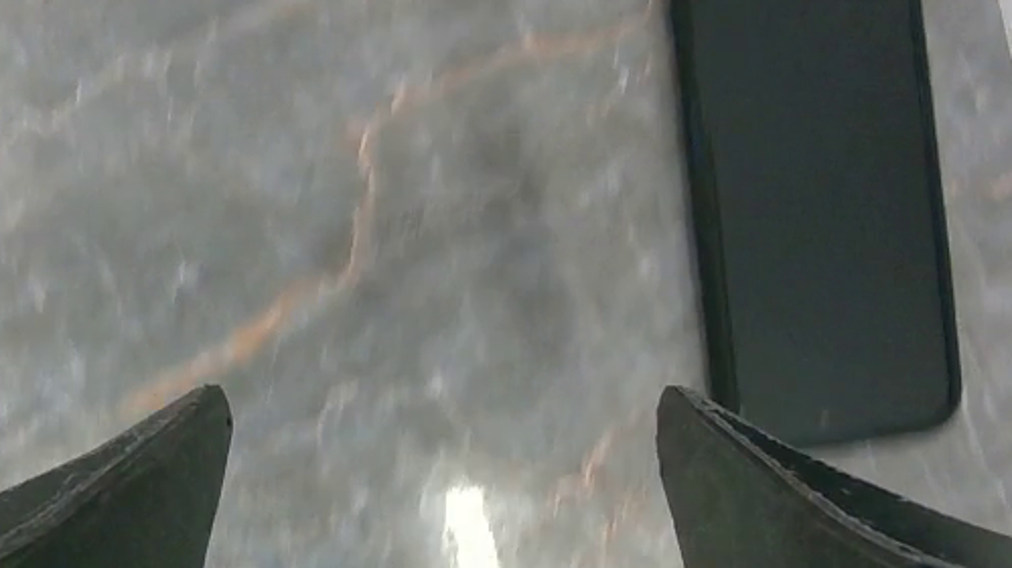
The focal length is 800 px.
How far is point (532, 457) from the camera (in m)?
0.236
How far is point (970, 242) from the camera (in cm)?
25.0
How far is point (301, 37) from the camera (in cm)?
23.0
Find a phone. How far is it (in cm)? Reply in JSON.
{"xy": [796, 41], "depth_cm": 23.4}
